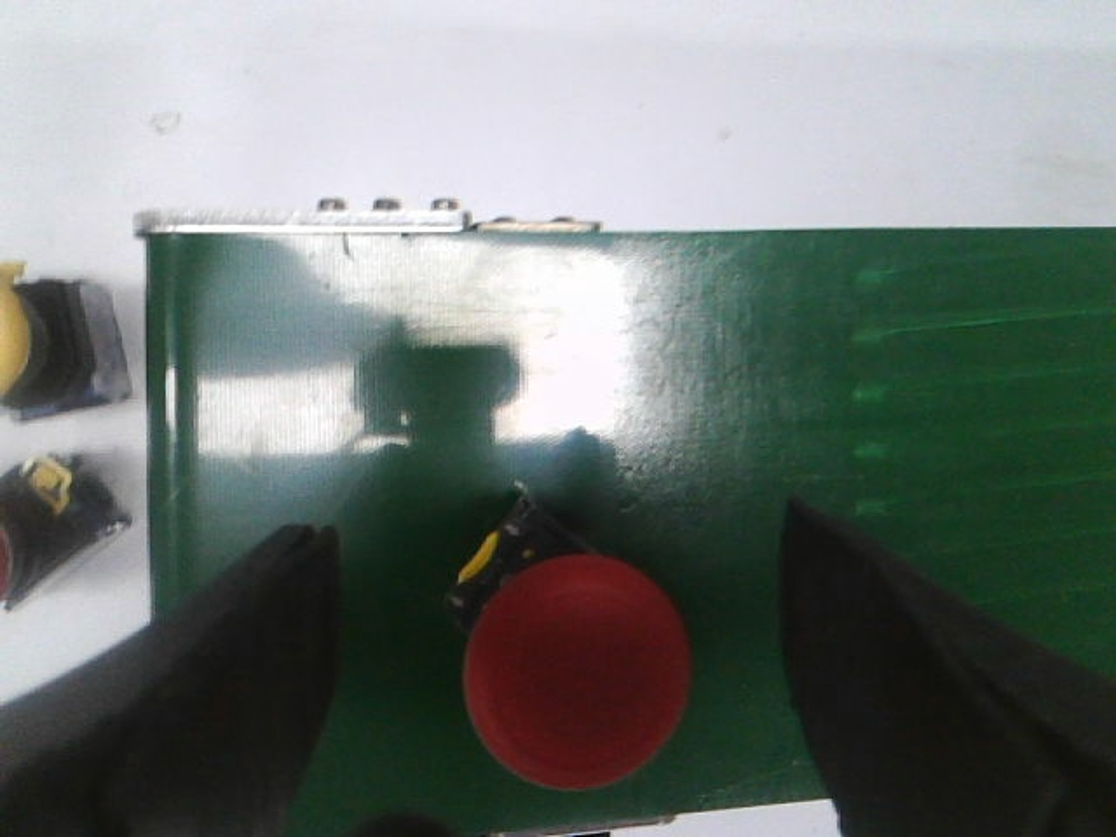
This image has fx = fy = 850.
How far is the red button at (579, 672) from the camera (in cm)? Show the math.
Actual span ≈ 4.3 cm
Opposite edges: (464, 672), (689, 672)
Apparent span = 689 − 464 = 225 px
Distance = focal length × actual span ÷ apparent span = 850 × 4.3 ÷ 225 = 16.2 cm
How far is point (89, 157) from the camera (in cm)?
26.5
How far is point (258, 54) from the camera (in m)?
0.270
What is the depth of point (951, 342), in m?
0.226
